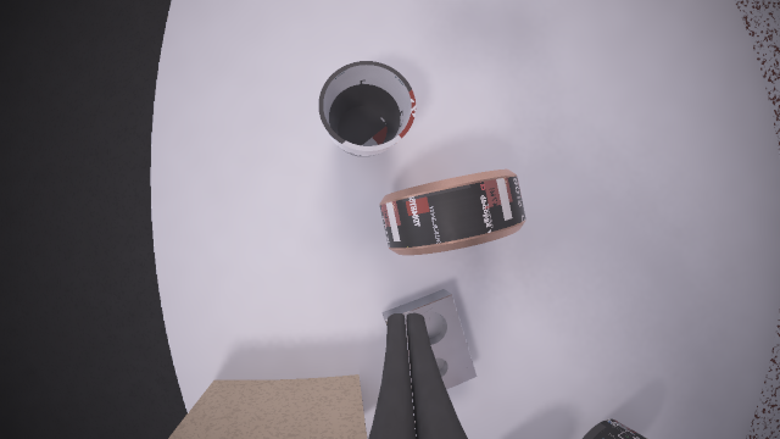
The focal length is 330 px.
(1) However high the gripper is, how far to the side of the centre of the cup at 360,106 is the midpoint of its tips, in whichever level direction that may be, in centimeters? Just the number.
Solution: 10.3
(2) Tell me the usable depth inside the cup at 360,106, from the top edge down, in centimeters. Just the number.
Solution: 5.2
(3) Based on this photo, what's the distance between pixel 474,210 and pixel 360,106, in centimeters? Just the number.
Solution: 12.1
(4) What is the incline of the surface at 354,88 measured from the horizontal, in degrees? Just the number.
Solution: 81
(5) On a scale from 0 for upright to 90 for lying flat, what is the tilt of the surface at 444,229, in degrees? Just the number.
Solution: 63
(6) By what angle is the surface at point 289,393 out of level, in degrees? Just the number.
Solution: 90
